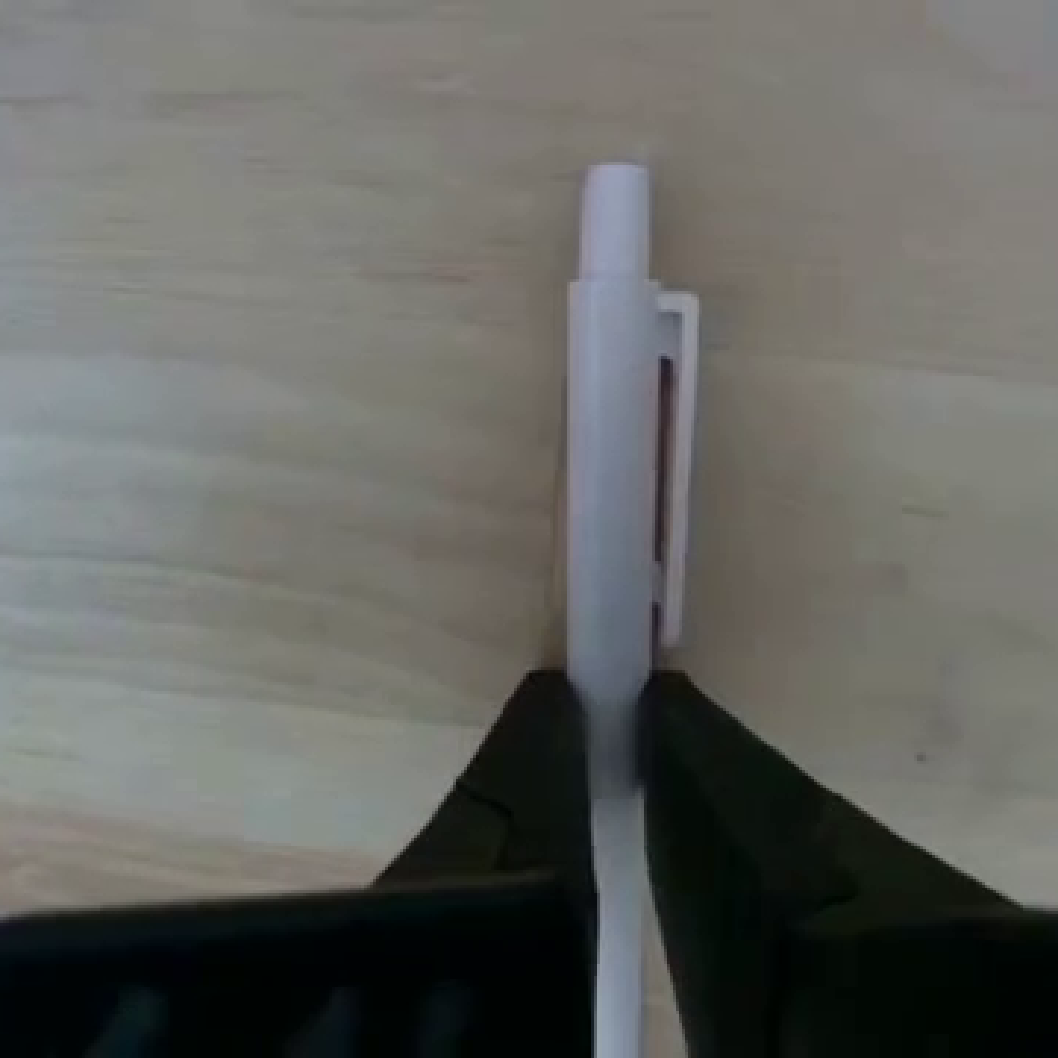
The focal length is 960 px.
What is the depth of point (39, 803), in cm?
11.3
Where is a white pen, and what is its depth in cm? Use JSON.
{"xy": [633, 318], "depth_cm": 9.3}
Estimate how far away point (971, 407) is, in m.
0.093
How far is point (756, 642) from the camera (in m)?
0.101
